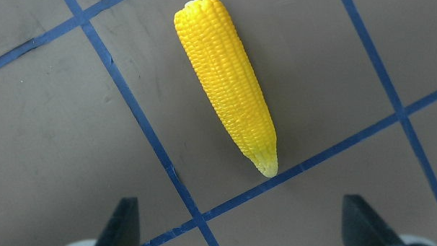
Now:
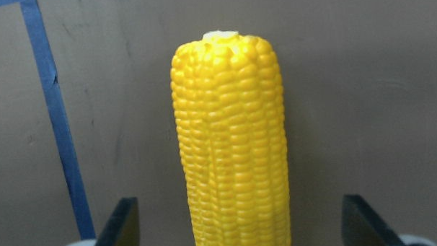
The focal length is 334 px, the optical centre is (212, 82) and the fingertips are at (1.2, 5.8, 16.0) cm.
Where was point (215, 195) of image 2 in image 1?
[216, 74]
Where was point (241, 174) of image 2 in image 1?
[224, 59]
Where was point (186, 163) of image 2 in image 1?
[197, 68]
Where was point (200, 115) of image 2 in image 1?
[196, 38]
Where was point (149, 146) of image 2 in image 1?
[174, 78]
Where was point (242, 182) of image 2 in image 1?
[226, 62]
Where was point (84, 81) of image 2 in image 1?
[128, 56]
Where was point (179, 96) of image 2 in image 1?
[183, 35]
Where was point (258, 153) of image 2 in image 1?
[228, 46]
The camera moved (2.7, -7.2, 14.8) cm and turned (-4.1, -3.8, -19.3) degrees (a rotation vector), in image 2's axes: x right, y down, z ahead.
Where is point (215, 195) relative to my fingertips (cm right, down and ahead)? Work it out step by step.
Match in image 1: (216, 74)
Lens distortion: small
Corrected for the turn = (216, 74) rotated by (4.1, 3.8, 19.3) degrees = (244, 56)
Parallax in y = 56 - 195 = -139 px
Pixels from centre = 56 - 82 = -26 px
Depth = (focal length × move down - pixels from centre × move ahead) / parallax = (334 × (-7.2) - (-26) × 14.8) / (-139) = (-2404.8 - (-384.8)) / (-139) = -2020 / (-139) = 14.5 cm
Right of the camera = (x - centre x) × depth / focal length = (215 - 212) × 14.5 / 334 = 0.1 cm
Down from the camera = (y - centre y) × depth / focal length = (195 - 82) × 14.5 / 334 = 4.9 cm
From the fingertips = (right, down, depth) - fingertips = (0.1, 4.9, 14.5) - (1.2, 5.8, 16.0) = (-1.1, -0.9, -1.5) cm
Between the fingers? maybe
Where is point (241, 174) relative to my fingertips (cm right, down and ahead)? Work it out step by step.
Match in image 1: (224, 59)
Lens distortion: small
Corrected for the turn = (224, 59) rotated by (4.1, 3.8, 19.3) degrees = (257, 44)
Parallax in y = 44 - 174 = -130 px
Pixels from centre = 44 - 82 = -38 px
Depth = (focal length × move down - pixels from centre × move ahead) / parallax = (334 × (-7.2) - (-38) × 14.8) / (-130) = (-2404.8 - (-562.4)) / (-130) = -1842.4 / (-130) = 14.2 cm
Right of the camera = (x - centre x) × depth / focal length = (241 - 212) × 14.2 / 334 = 1.2 cm
Down from the camera = (y - centre y) × depth / focal length = (174 - 82) × 14.2 / 334 = 3.9 cm
From the fingertips = (right, down, depth) - fingertips = (1.2, 3.9, 14.2) - (1.2, 5.8, 16.0) = (0.0, -1.9, -1.8) cm
Between the fingers? no
